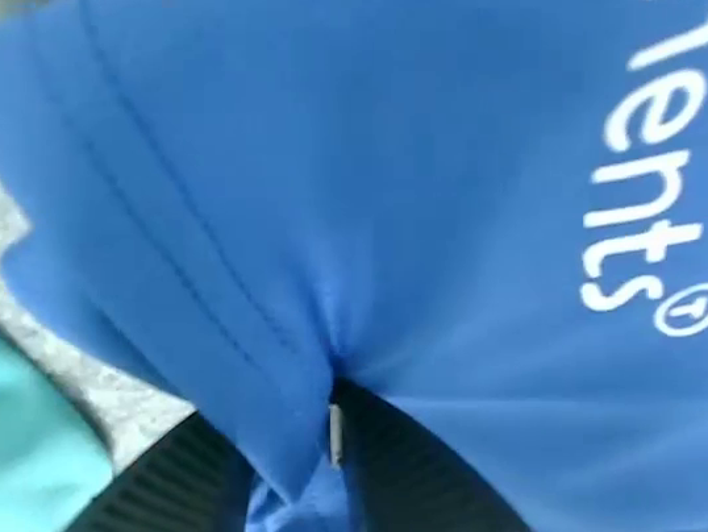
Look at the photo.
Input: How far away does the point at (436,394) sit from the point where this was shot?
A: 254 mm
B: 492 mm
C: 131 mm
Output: C
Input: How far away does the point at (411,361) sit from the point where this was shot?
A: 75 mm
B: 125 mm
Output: B
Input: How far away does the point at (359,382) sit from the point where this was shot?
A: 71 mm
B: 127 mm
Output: B
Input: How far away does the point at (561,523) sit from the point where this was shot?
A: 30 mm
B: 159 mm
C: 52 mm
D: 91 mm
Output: B
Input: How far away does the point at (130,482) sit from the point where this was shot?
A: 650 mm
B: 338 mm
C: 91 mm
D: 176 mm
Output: C
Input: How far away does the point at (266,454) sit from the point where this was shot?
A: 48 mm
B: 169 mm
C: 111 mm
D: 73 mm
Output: C
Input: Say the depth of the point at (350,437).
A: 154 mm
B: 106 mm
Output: B
